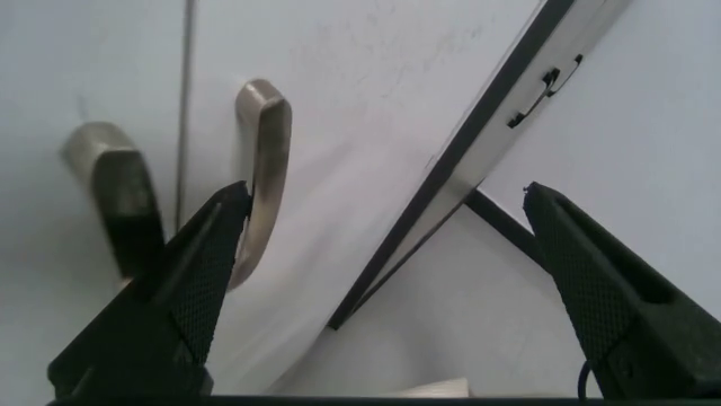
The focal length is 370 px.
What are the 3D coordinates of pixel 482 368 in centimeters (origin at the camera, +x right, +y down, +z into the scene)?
(30.9, 39.1, 88.8)

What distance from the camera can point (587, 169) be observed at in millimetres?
1123

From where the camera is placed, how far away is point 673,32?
35.36 inches

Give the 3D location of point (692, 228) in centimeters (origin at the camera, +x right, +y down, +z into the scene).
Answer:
(95.3, 5.5, 101.6)

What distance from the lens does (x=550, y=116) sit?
3.668 ft

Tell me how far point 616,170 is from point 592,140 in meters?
0.117

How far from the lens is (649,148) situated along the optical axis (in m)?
1.012

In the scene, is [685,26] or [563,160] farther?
[563,160]

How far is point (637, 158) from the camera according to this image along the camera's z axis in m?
1.037

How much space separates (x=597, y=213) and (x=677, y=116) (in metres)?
0.335

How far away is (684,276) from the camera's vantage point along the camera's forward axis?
1062 mm

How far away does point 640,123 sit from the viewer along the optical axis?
1.003 m

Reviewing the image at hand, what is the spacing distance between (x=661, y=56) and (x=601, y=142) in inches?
9.95

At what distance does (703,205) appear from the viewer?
0.983 meters

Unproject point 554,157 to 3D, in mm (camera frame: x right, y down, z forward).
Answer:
(636, -165, 1162)

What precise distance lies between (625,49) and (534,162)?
0.391 meters

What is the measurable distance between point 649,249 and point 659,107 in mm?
431

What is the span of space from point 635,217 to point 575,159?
0.248 meters

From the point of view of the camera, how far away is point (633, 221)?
1.104 meters
